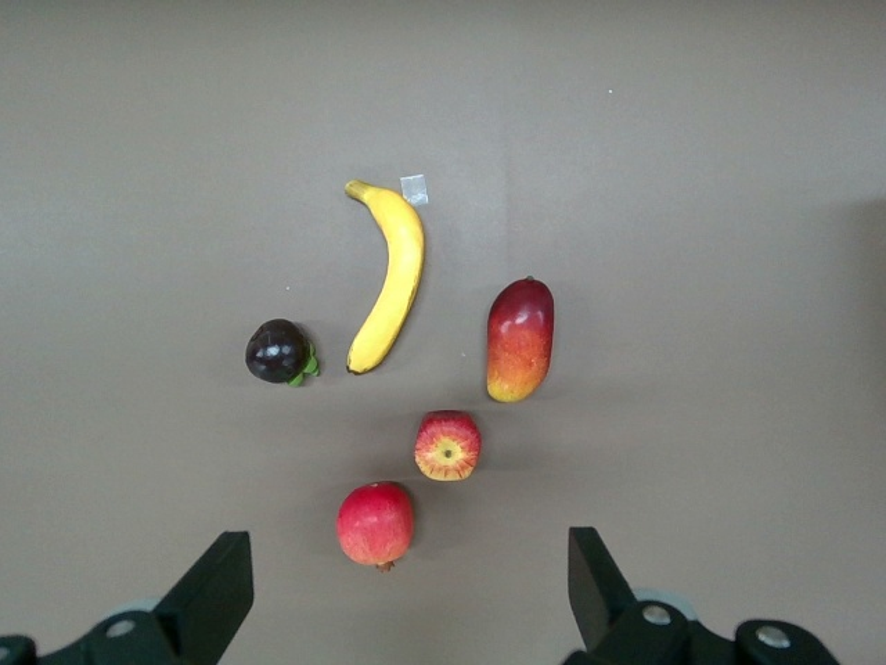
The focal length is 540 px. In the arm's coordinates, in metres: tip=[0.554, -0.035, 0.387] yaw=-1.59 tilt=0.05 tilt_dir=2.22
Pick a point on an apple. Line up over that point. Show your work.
Apple: at (449, 446)
Where the gripper would land: (451, 354)
Error right in the picture ≈ -0.001 m
Error up in the picture ≈ -0.079 m
Picture right, in the arm's axes = (cos(yaw), sin(yaw)) = (cos(-1.59), sin(-1.59)) = (-0.019, -1.000)
Picture up, in the arm's axes = (-sin(yaw), cos(yaw)) = (1.000, -0.019)
Move = error right * picture right + error up * picture up = -0.001 * (-0.019, -1.000) + (-0.079) * (1.000, -0.019) = (-0.079, 0.003) m
Goal = tip + move = (0.554, -0.035) + (-0.079, 0.003) = (0.475, -0.032) m
Distance to move = sqrt((-0.079)^2 + 0.003^2) = 0.079 m
Lined up to begin with (within 0.02 m)? 0.079 >= 0.02, so no
